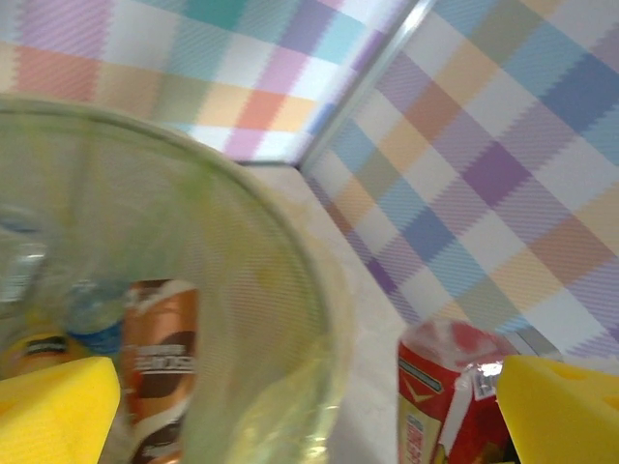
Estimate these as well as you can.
Looking at the spot at (x=129, y=17) and the brown-labelled bottle at (x=160, y=357), what sits nearer the lens is the brown-labelled bottle at (x=160, y=357).
The estimated distance from the brown-labelled bottle at (x=160, y=357) to the spot at (x=123, y=235) is 11.4 centimetres.
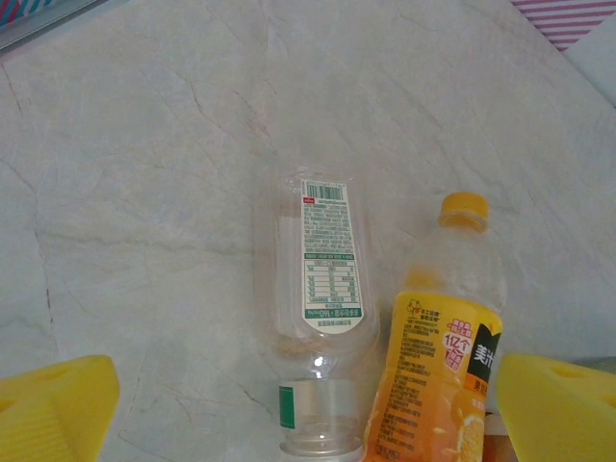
Looking at the yellow cap at (x=464, y=207) and the spot at (x=372, y=46), what sits nearer the lens is the yellow cap at (x=464, y=207).
The estimated distance from the desk at (x=143, y=145) to the yellow cap at (x=464, y=207) is 20.8 centimetres.
